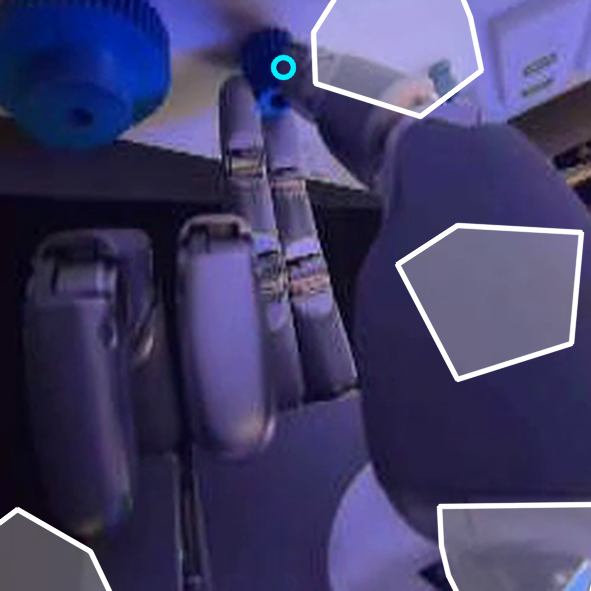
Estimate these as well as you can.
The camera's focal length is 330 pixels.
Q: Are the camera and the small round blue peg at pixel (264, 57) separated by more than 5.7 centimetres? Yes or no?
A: Yes
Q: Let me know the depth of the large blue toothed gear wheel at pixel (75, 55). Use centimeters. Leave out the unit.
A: 7.3
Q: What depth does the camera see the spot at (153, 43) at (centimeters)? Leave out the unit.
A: 8.5
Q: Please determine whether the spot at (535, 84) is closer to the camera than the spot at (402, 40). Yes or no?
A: No
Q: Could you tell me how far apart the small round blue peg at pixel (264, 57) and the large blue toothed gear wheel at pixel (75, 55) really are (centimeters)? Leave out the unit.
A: 6.5
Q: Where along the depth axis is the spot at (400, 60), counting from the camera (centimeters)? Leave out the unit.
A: 13.8
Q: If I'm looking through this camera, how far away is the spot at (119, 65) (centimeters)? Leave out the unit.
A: 8.4
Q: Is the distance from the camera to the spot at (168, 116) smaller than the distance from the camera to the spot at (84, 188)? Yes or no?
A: Yes
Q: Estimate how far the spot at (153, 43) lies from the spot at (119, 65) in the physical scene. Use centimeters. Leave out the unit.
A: 1.2
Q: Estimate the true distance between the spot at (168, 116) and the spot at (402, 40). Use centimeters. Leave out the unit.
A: 11.5
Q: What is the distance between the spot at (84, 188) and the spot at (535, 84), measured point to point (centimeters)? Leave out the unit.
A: 32.8
